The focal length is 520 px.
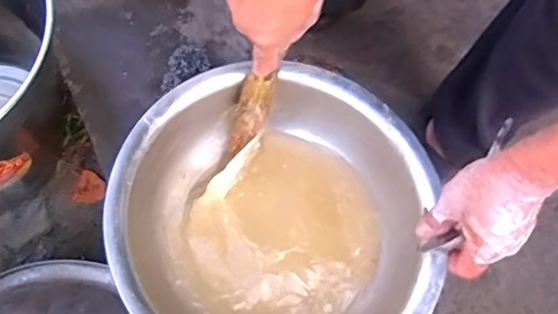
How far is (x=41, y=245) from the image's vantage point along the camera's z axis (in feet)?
2.325

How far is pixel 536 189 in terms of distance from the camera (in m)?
0.445

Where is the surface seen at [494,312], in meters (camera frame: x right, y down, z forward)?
(0.333, 0.244, 0.912)

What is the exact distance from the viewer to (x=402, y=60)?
102.1 centimetres

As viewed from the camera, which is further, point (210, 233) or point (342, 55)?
point (342, 55)

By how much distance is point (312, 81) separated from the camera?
568 mm

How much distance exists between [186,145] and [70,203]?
25.7cm

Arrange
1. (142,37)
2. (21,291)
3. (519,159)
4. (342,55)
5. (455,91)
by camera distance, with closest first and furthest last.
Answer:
(519,159) < (21,291) < (142,37) < (455,91) < (342,55)

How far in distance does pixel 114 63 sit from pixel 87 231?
0.246 meters

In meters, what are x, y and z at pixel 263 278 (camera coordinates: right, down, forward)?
(-0.020, 0.128, 0.568)

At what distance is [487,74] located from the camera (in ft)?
2.451

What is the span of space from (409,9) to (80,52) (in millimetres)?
685

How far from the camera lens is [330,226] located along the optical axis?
23.29 inches

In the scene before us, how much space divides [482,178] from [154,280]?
12.64 inches

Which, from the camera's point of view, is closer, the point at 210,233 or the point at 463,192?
the point at 463,192

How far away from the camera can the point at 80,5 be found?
2.235 feet

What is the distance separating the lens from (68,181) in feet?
2.430

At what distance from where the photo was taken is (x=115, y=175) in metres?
0.506

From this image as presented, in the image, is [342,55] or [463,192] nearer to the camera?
[463,192]

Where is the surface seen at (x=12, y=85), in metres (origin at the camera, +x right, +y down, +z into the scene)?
(-0.409, -0.109, 0.749)

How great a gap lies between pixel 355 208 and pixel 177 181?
201mm

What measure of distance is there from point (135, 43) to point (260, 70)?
0.249m

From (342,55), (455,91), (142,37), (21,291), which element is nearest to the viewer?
(21,291)
